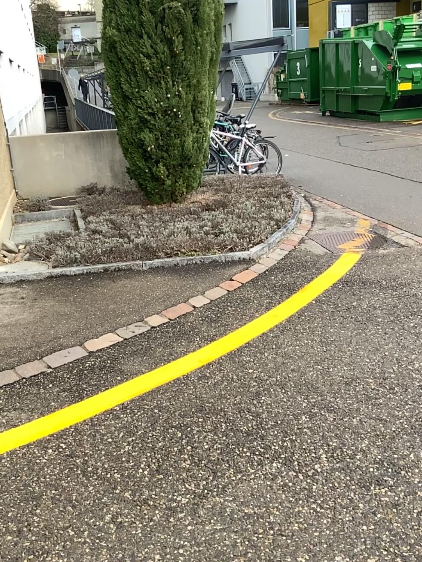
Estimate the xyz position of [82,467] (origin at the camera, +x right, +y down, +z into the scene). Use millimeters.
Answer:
(-526, 761, 2611)

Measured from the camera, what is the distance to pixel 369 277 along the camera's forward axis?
470 centimetres

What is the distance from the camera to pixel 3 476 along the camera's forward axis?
100 inches

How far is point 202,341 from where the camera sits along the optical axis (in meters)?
3.77

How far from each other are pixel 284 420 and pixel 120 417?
77 centimetres

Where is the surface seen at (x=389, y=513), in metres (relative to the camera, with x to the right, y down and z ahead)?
(0.64, 0.83, 2.27)

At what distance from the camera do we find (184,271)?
4920mm

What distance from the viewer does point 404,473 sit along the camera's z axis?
248cm

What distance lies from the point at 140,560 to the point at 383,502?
2.94ft

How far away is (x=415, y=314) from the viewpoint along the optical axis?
4.03 meters

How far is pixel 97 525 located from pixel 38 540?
0.20 metres

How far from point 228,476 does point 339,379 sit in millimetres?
974

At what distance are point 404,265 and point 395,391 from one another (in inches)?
80.1

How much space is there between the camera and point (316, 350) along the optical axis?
3.59 m

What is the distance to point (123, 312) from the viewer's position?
13.9 ft

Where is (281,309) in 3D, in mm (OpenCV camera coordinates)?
(471, 189, 4178)

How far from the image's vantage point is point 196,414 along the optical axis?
298 centimetres

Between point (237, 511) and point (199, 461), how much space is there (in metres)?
0.35
